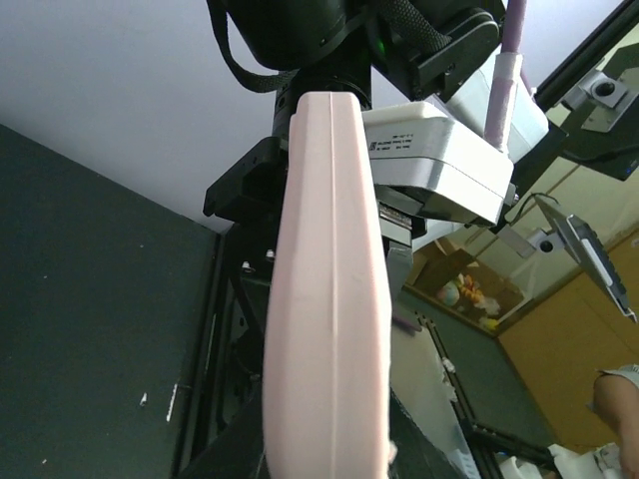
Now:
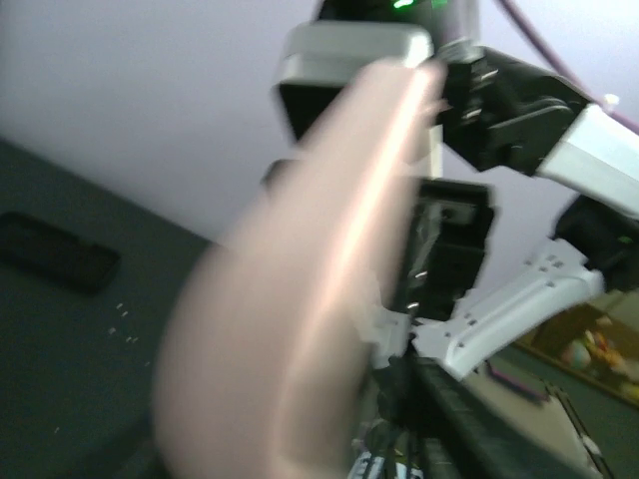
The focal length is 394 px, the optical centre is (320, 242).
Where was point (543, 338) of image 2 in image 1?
[424, 279]
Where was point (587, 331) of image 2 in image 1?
[460, 274]
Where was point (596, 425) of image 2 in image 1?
[457, 351]
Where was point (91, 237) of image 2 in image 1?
out of view
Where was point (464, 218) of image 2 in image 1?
moved
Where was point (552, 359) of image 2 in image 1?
[429, 298]
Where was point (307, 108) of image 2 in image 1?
moved
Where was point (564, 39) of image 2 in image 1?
out of view
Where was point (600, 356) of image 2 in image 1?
[467, 295]
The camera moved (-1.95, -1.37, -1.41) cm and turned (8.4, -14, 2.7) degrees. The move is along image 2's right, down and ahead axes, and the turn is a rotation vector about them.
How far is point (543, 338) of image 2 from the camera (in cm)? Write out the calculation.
Match in image 1: (424, 279)
Lens distortion: small
With the camera's turn undone = (424, 279) rotated by (-8.4, 14, -2.7) degrees = (544, 338)
Parallax in x = 544 - 543 = 1 px, too small to triangulate
Depth by eye ≈ 297.1 cm
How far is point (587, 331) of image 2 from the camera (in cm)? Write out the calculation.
Match in image 1: (460, 274)
Lens distortion: small
With the camera's turn undone = (460, 274) rotated by (-8.4, 14, -2.7) degrees = (590, 332)
Parallax in x = 590 - 587 = 3 px, too small to triangulate
Depth by eye ≈ 291.7 cm
